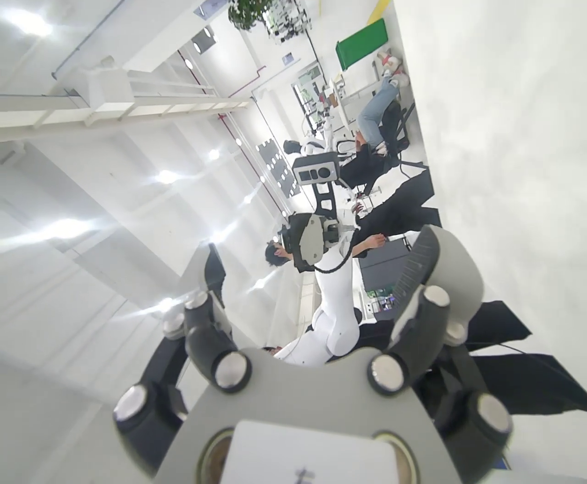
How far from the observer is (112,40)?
369.3 centimetres

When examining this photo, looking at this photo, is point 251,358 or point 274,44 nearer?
point 251,358

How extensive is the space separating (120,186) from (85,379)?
293.7 centimetres

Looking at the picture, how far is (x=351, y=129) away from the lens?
2570mm

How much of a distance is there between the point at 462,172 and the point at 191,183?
17.811 ft

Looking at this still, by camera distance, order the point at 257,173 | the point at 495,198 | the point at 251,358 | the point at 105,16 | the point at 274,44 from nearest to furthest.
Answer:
the point at 251,358 → the point at 495,198 → the point at 105,16 → the point at 274,44 → the point at 257,173

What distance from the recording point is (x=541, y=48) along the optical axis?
12.8cm

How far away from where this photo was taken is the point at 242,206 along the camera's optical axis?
5.84 meters

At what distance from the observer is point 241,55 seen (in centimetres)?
554.6

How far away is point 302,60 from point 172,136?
3874 millimetres

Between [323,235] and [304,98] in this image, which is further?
[304,98]

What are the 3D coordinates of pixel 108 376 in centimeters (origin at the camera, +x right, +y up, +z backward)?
(-301.3, -224.6, -304.1)

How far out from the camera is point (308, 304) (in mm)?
6867

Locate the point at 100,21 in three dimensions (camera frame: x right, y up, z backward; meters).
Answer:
(-3.687, 3.595, -3.534)

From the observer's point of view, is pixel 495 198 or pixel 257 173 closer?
pixel 495 198

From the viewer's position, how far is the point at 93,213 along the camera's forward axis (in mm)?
3219

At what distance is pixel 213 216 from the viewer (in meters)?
4.98

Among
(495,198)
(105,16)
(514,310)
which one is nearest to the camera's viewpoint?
(495,198)

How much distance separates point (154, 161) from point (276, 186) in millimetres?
3413

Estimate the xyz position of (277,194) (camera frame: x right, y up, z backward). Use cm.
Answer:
(-115.3, 108.3, -700.1)

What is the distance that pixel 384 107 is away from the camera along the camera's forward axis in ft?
6.75

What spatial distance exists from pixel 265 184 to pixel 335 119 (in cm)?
468.1

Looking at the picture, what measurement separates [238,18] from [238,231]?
14.787ft
